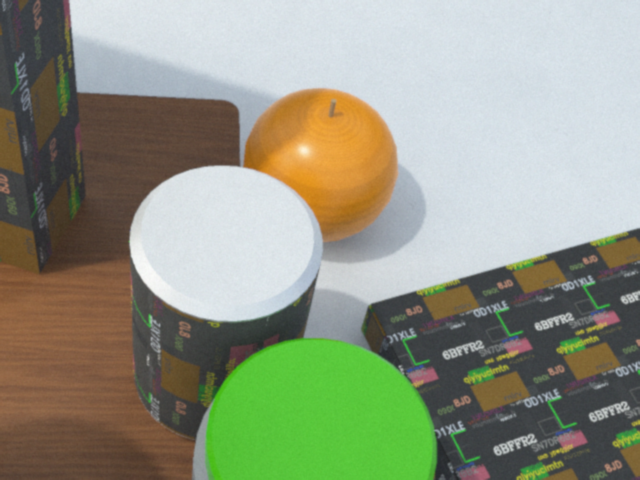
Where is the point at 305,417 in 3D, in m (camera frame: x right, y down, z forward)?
(-0.005, 0.063, 0.357)

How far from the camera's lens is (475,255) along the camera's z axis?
0.54 meters

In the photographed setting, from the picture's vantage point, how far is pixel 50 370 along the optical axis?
18.21 inches

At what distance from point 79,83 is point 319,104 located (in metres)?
0.16

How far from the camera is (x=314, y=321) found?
19.58 inches

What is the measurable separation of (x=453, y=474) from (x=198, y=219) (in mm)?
158

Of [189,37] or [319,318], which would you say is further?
[189,37]

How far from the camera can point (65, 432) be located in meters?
0.45

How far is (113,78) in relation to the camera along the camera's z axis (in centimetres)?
57.7

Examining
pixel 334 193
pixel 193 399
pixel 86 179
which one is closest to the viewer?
pixel 193 399

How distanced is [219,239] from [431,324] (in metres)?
0.14

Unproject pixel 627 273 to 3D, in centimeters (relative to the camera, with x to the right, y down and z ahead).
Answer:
(15.6, 1.7, 51.2)

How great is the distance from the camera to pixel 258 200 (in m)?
0.40

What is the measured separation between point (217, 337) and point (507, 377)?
0.513ft

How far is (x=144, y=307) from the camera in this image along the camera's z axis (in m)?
0.39

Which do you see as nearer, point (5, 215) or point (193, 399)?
point (193, 399)

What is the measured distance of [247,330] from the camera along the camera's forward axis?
37.4cm

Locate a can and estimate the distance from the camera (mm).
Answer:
(215, 284), 371 mm
